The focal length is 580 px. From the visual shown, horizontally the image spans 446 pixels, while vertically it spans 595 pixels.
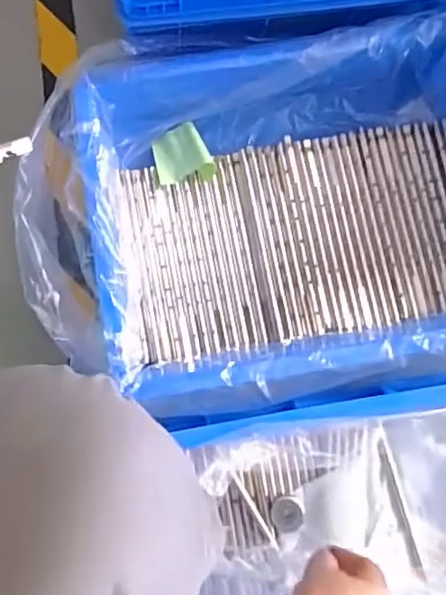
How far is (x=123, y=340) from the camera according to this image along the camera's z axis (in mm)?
524

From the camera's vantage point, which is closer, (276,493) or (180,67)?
(180,67)

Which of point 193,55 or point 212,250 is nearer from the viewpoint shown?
point 193,55

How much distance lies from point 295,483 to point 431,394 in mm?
153

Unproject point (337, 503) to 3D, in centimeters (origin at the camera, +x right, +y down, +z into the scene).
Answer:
(10.6, 18.9, 58.5)

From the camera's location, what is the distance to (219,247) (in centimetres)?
61.3

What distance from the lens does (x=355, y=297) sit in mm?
607

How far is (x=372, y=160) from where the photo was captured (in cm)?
60.5

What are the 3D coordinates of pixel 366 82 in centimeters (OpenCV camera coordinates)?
(15.6, -23.5, 60.9)

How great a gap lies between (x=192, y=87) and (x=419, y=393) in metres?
0.35

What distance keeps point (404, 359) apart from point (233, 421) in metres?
0.16

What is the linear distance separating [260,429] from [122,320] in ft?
0.51

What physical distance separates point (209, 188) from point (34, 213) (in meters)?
0.18

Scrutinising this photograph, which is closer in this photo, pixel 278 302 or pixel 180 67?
pixel 180 67

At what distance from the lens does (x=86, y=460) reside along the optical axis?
255 millimetres

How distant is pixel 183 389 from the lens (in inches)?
20.55

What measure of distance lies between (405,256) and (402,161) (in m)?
0.10

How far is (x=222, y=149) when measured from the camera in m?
0.63

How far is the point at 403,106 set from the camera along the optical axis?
63.2 centimetres

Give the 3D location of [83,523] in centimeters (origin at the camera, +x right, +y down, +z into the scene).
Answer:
(-5.6, 8.8, 24.2)

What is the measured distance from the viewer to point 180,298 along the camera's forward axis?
0.60 meters
